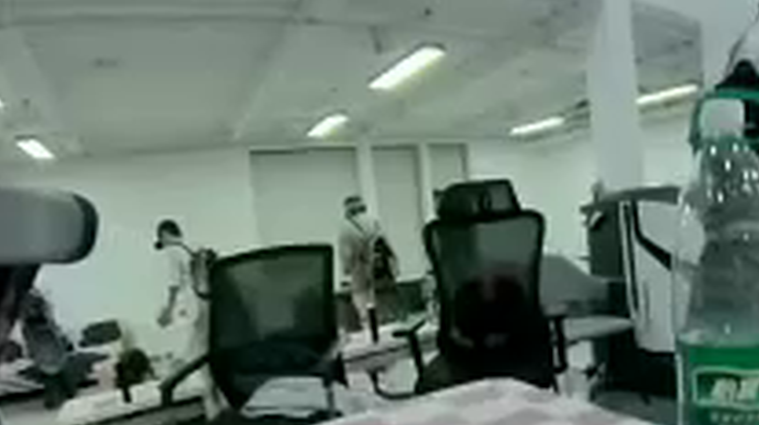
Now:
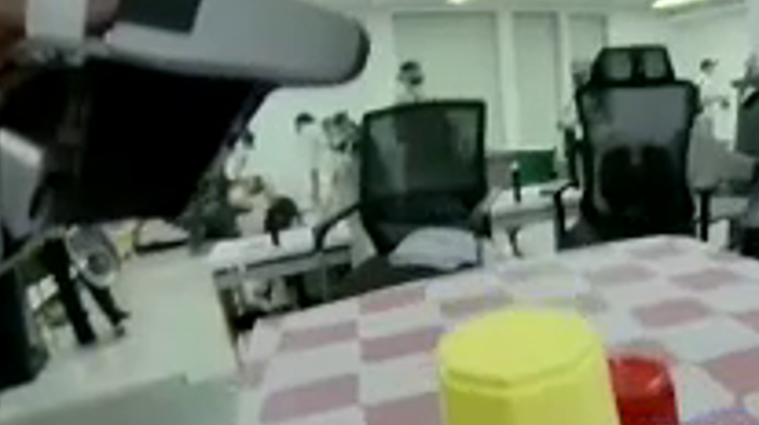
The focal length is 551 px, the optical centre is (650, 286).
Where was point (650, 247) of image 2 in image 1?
[471, 392]
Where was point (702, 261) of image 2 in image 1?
[516, 403]
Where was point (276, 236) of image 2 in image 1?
[127, 391]
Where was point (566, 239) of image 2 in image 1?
[425, 377]
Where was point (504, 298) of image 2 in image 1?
out of view
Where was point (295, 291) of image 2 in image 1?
out of view
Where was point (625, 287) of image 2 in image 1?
out of view
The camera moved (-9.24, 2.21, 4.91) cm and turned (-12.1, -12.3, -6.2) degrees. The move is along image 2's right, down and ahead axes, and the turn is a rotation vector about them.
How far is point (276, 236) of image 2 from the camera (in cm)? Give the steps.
In image 1: (127, 391)
Lens distortion: too large to triangulate
Estimated depth: about 196.5 cm
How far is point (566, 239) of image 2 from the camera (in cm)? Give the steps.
In image 1: (425, 377)
Lens distortion: too large to triangulate
Estimated depth: about 194.7 cm
